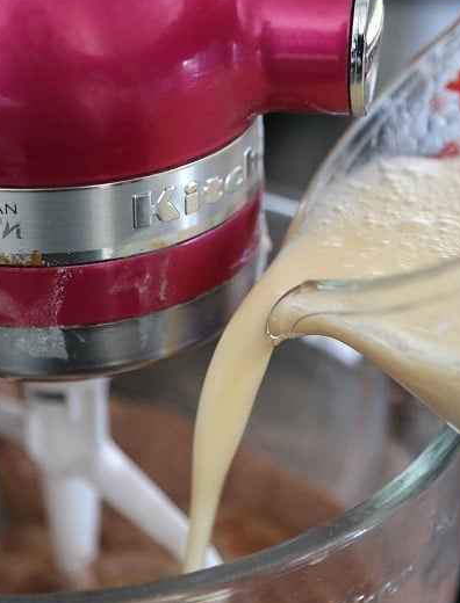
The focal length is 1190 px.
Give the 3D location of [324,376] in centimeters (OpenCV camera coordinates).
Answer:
(6, 4, 71)

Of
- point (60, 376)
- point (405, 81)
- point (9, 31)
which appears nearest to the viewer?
point (9, 31)

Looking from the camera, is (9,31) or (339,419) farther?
(339,419)

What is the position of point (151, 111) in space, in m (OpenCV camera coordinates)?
(-0.03, -0.06, 0.40)

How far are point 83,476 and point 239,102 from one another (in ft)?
0.90

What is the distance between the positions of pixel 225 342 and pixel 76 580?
269mm

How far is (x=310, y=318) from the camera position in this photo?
42 cm

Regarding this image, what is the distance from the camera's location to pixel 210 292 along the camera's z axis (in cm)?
46

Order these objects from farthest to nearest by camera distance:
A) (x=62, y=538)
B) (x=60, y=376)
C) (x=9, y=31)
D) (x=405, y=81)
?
(x=62, y=538)
(x=405, y=81)
(x=60, y=376)
(x=9, y=31)

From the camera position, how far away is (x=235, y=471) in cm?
72

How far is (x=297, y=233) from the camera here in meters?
0.50

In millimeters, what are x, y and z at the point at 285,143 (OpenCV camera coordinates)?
(41, -118, 884)

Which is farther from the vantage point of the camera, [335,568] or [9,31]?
[335,568]

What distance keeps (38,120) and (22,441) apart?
15.1 inches

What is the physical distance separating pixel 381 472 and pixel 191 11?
37 cm

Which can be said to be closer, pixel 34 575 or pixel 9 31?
pixel 9 31

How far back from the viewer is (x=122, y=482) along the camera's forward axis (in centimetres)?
63

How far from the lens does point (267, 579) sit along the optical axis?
0.43m

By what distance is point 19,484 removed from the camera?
2.43 feet

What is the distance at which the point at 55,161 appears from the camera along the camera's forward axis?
39cm

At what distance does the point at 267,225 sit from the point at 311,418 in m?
0.14

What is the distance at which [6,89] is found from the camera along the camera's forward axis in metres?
0.38

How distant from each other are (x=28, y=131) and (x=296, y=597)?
7.9 inches
